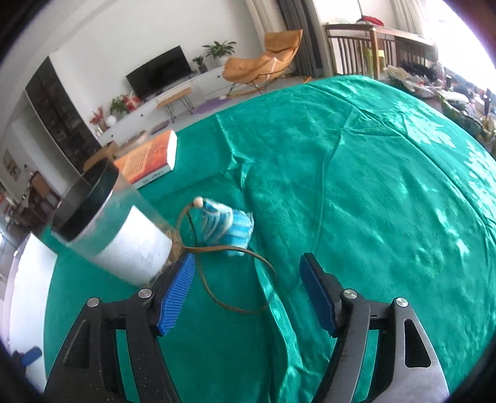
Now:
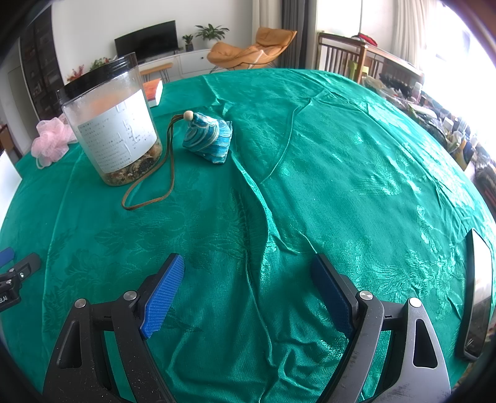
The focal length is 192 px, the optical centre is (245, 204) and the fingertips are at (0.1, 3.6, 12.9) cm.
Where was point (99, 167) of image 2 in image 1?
[125, 280]
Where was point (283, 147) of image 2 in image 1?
[314, 236]
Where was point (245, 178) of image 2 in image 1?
[268, 300]
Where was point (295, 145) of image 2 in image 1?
[328, 228]
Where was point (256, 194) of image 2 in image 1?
[278, 321]
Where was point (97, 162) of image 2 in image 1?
[121, 279]
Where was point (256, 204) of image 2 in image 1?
[278, 334]
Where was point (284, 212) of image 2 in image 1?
[310, 334]
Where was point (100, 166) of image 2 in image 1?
[126, 281]
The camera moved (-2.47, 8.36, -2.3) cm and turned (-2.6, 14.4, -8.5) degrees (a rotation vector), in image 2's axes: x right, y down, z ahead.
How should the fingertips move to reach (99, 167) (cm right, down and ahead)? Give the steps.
Same point in image 1: (125, 280)
Lens distortion: too large to triangulate
Estimated depth ~ 14.1 cm
Right of the camera ~ -14.0 cm
Down from the camera ~ -3.6 cm
From the fingertips = (right, down, depth) - fingertips = (-14.0, -3.6, 14.1) - (0.1, 3.6, 12.9) = (-14.1, -7.2, 1.2) cm
Is that point where the fingertips would close? no
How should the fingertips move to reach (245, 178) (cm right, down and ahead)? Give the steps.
Same point in image 1: (268, 300)
Lens distortion: too large to triangulate
Estimated depth ~ 14.9 cm
Right of the camera = (x - centre x) * depth / focal length = (245 - 245) * 14.9 / 192 = 0.0 cm
Down from the camera = (y - centre y) * depth / focal length = (178 - 204) * 14.9 / 192 = -2.0 cm
From the fingertips = (right, down, depth) - fingertips = (0.0, -2.0, 14.9) - (0.1, 3.6, 12.9) = (-0.1, -5.6, 2.0) cm
Is that point where the fingertips would close? no
